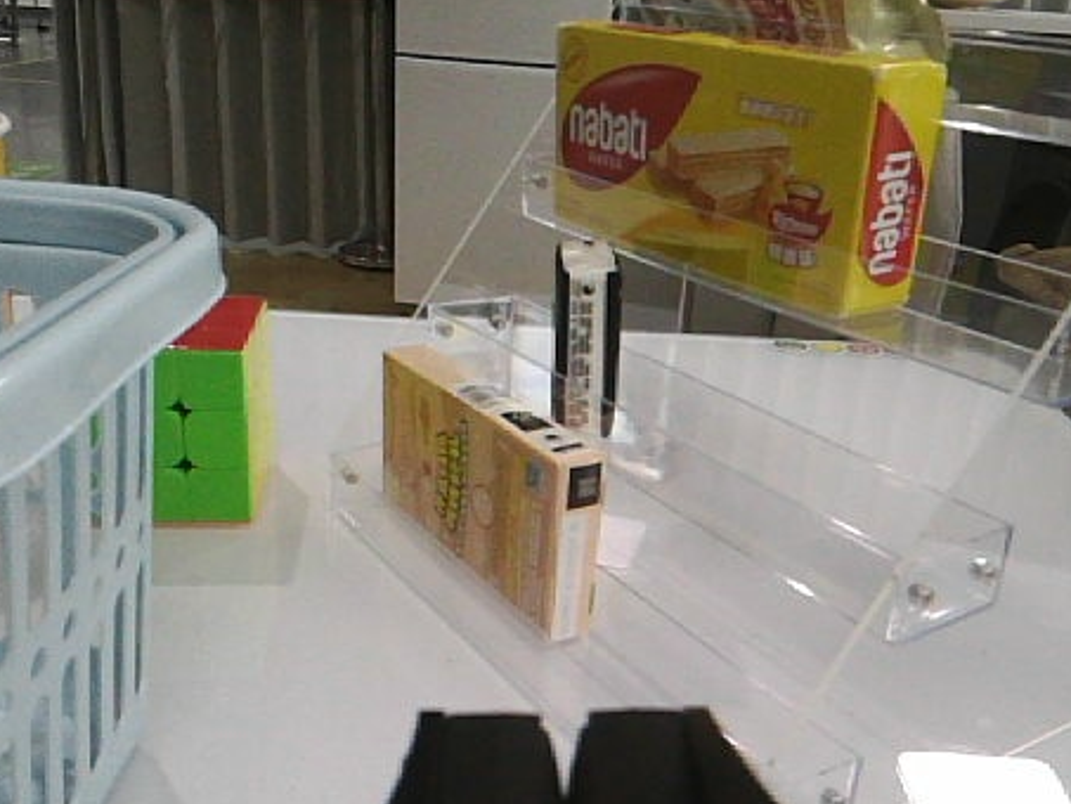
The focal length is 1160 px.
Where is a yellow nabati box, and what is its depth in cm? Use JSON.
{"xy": [764, 166], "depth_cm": 45.4}
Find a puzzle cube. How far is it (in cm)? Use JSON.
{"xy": [211, 438], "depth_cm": 55.0}
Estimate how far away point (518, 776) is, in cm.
10.1
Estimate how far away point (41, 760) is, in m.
0.322
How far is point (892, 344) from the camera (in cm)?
43.3
